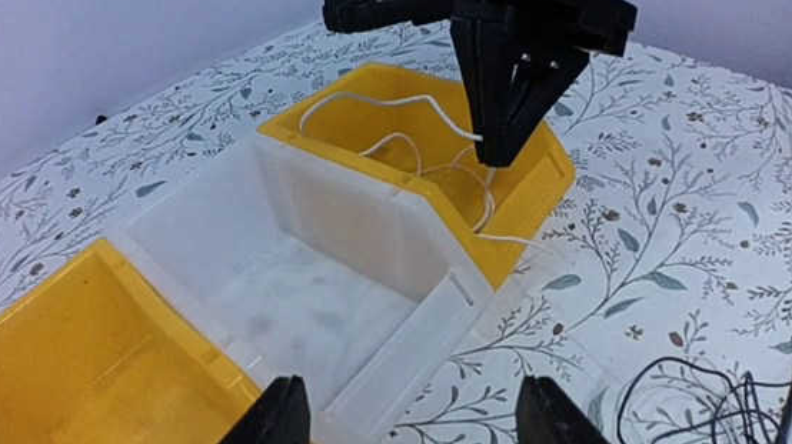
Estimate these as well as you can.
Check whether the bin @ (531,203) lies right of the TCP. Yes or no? Yes.
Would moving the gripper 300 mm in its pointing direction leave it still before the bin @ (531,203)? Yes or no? No.
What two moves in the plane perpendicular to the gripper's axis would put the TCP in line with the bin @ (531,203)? Right by 71 mm, then down by 64 mm.
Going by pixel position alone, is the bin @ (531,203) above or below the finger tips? Above.
